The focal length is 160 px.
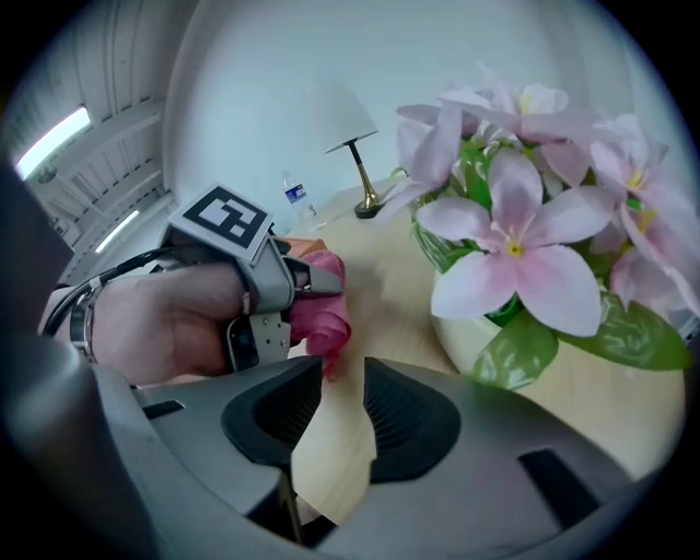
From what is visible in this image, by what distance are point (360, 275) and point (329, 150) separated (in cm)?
34.5

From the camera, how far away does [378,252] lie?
12.56 inches

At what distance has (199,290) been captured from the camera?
0.082m

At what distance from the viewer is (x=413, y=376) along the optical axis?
0.235 ft

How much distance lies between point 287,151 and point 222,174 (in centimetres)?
104.5

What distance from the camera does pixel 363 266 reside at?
0.304 meters

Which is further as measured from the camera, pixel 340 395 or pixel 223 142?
pixel 223 142

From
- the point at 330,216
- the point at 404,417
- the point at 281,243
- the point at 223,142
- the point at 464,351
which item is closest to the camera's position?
the point at 404,417

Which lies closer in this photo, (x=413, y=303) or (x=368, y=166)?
(x=413, y=303)

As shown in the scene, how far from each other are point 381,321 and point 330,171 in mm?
974

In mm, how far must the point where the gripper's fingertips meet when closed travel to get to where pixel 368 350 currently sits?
89

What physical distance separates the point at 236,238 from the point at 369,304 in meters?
0.183

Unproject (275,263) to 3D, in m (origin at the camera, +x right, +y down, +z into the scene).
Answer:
(-0.056, -0.011, 0.121)

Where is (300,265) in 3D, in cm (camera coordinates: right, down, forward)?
(-4.8, -1.2, 16.1)

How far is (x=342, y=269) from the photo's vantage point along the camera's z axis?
258mm

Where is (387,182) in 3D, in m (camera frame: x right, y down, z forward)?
(0.186, -0.447, 0.701)

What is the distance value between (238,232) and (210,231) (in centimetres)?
2.0

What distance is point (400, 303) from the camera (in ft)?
0.698

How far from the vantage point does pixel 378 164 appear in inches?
29.01

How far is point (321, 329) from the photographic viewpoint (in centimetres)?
17.0

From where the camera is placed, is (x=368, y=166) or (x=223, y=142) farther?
(x=223, y=142)

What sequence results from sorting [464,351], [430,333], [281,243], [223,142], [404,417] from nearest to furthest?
1. [404,417]
2. [464,351]
3. [281,243]
4. [430,333]
5. [223,142]

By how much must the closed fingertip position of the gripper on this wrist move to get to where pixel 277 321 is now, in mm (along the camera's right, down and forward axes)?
(-50, -18, 18)

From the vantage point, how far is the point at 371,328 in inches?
8.00

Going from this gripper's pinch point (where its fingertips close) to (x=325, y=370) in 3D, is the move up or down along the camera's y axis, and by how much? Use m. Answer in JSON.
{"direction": "down", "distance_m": 0.060}

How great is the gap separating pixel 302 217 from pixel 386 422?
22.66 inches

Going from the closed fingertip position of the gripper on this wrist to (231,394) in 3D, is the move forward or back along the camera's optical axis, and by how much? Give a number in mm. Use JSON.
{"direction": "back", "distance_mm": 59}
